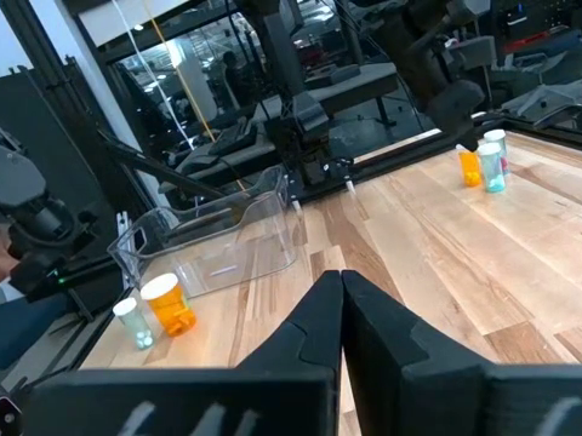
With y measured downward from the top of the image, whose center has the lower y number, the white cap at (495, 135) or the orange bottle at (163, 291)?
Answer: The white cap.
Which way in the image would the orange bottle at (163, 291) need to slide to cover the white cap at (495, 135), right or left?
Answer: Right.
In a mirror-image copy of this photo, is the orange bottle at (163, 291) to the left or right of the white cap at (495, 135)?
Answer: Right.
